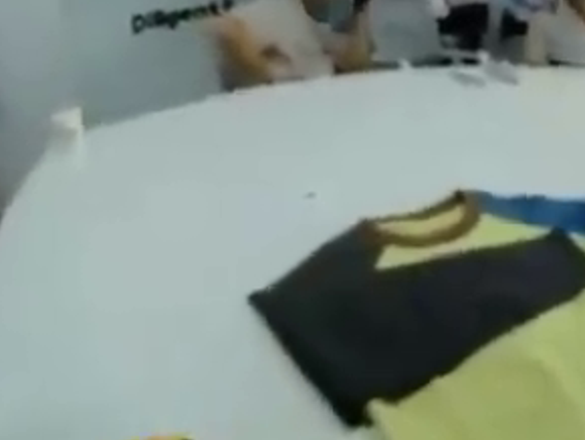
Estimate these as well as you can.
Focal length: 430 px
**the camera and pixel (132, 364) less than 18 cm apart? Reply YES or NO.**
NO.

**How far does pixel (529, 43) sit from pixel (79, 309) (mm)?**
2404

